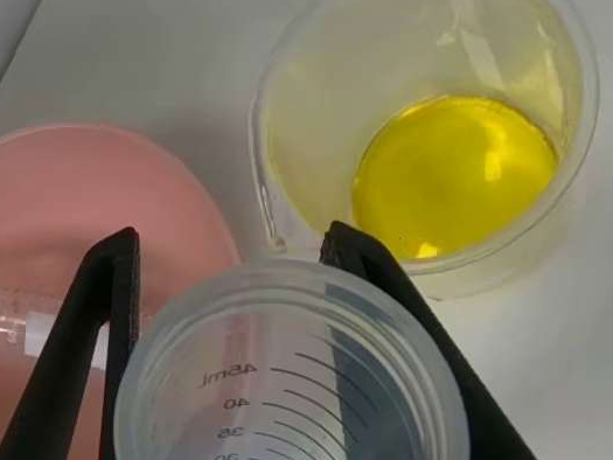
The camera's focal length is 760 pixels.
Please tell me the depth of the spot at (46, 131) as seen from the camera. 25.3 cm.
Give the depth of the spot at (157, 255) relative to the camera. 30.2 cm.
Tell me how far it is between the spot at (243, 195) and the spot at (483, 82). 10.1 cm.
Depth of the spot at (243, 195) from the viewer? 31.9 cm.
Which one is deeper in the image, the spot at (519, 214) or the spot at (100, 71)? The spot at (100, 71).
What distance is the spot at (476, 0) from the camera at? 30.9 cm.
